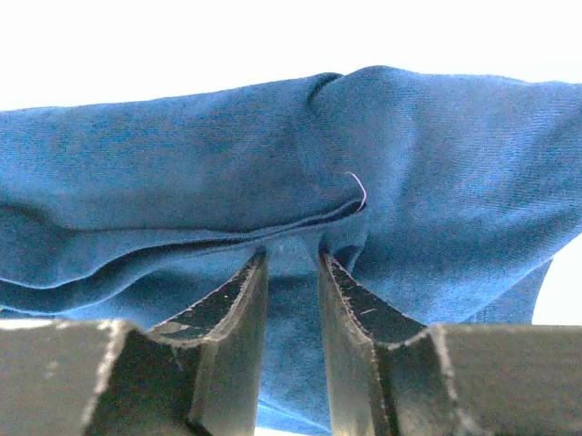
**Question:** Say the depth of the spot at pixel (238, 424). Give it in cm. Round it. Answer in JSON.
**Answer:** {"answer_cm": 8}

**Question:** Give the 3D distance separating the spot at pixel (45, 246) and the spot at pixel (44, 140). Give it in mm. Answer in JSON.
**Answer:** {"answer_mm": 47}

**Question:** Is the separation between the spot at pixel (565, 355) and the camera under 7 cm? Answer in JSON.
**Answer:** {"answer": true}

